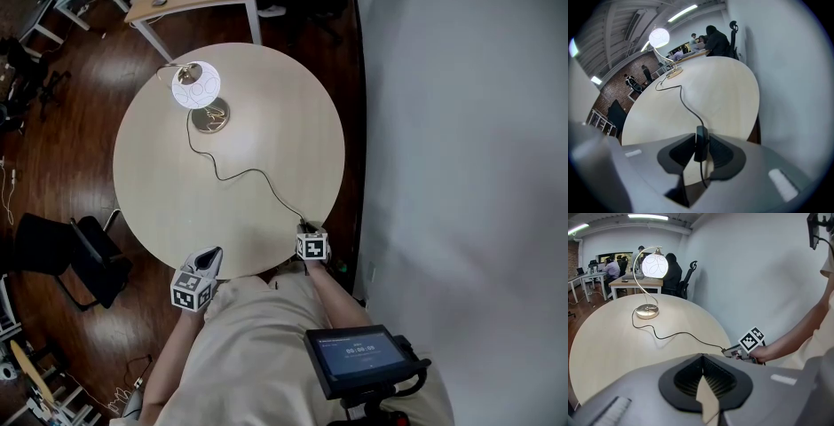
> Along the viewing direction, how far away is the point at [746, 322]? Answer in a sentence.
Its depth is about 698 millimeters.
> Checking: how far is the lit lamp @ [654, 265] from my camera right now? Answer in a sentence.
The camera is 269 millimeters from the lit lamp @ [654, 265].
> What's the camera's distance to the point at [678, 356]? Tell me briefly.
Depth: 313 millimeters.
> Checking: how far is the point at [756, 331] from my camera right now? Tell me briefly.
Close to 256 millimeters.
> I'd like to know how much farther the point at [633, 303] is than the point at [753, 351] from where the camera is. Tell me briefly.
by 233 millimeters
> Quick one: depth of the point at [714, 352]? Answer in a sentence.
Its depth is about 382 millimeters.
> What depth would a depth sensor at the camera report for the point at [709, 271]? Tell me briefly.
Looks like 1147 millimeters.
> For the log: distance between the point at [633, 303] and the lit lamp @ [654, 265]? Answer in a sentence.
The distance is about 400 millimeters.
